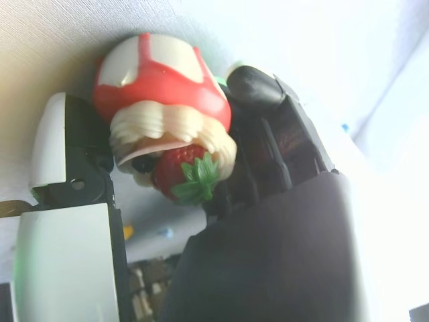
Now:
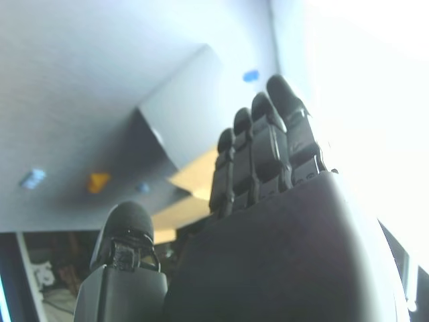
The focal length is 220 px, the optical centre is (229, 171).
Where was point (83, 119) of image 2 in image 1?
[119, 181]
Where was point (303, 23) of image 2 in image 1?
out of view
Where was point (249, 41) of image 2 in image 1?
[359, 92]
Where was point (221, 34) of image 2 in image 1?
[337, 83]
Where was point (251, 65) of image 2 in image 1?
[344, 117]
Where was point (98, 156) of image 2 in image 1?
[125, 213]
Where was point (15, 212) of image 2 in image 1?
[3, 271]
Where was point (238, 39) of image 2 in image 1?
[350, 89]
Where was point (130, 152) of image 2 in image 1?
[166, 206]
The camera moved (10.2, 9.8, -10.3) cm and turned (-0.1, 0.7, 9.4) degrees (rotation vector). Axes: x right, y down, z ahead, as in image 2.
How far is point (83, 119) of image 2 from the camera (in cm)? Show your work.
In image 1: (119, 181)
Lens distortion: small
Corrected for the turn = (119, 181) rotated by (0.1, -0.7, -9.4) degrees = (119, 199)
Disparity in y = 199 − 119 = 80 px
Pixels from centre = 199 − 171 = 28 px
Depth = (focal length × move down − pixels from centre × move ahead) ÷ disparity = (220 × 9.8 − 28 × (-10.3)) ÷ 80 = (2156 − (-288.4)) ÷ 80 = 2444.4 ÷ 80 = 30.6 cm
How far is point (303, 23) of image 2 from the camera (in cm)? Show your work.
In image 1: out of view, so can't triangulate
Depth by eye ≈ 32.4 cm
